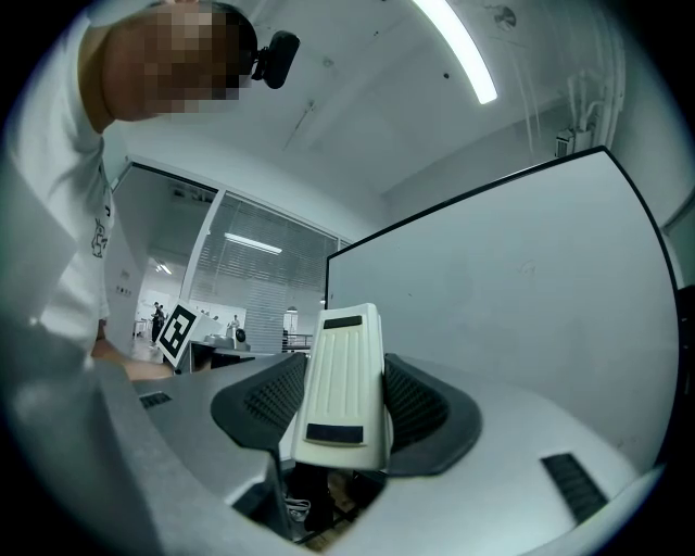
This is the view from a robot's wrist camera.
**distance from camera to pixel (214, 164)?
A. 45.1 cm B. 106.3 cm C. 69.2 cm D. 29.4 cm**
B. 106.3 cm

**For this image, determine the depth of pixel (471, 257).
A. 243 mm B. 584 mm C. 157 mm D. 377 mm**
D. 377 mm

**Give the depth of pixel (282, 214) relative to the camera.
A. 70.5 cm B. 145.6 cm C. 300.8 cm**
B. 145.6 cm

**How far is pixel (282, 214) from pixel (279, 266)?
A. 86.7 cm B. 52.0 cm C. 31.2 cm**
B. 52.0 cm

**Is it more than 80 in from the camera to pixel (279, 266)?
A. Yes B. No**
B. No

